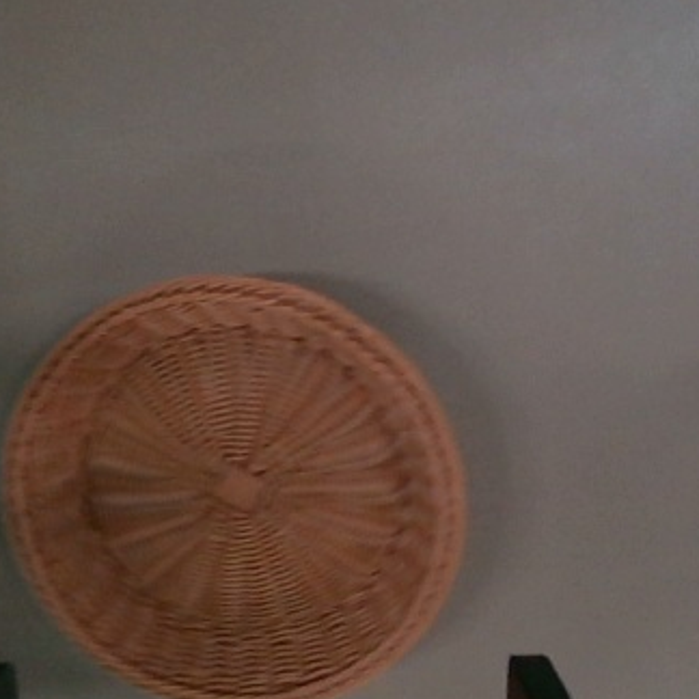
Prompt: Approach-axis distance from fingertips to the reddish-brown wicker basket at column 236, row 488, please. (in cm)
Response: about 39.4 centimetres

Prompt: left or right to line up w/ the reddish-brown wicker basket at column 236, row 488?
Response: left

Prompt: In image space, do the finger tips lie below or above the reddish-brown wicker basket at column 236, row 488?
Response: below

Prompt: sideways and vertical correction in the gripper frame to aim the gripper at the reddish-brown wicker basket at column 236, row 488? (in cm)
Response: 7.9 centimetres left, 8.3 centimetres down

